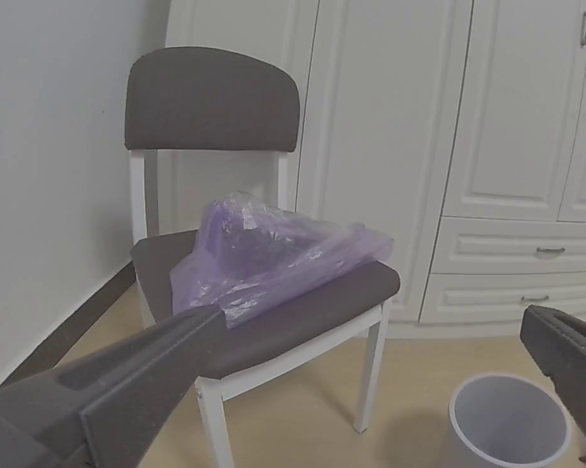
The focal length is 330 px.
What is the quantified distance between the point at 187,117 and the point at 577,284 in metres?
1.27

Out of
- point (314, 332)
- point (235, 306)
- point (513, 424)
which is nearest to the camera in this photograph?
point (235, 306)

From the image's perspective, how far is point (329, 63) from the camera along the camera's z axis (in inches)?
28.52

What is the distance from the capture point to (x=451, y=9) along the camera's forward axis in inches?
24.34

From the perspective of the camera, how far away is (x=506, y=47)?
63.1cm

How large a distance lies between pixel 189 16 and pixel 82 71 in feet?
1.10

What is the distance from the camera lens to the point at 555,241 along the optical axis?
831 millimetres

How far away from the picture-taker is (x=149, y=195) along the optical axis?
3.137 ft

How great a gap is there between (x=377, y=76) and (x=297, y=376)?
2.694 ft

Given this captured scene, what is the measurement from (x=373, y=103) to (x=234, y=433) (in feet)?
2.79

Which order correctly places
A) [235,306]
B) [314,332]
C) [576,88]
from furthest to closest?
[576,88] > [314,332] > [235,306]

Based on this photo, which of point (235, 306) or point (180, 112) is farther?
point (180, 112)

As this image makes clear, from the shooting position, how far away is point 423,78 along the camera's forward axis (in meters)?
0.70

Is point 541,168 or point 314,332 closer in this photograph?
point 314,332

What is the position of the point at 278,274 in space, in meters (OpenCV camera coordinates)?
(-0.019, 0.053, 0.439)

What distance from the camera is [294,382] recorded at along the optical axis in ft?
2.91

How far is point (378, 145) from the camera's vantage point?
0.79 m

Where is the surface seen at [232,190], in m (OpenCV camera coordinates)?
(-0.163, -0.111, 0.882)

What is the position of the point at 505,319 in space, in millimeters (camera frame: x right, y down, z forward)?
(682, 321, 962)

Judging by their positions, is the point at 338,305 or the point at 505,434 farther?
the point at 505,434

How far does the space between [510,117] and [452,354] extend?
0.75 meters

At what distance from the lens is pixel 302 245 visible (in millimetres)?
563

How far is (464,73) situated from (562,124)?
1.140ft
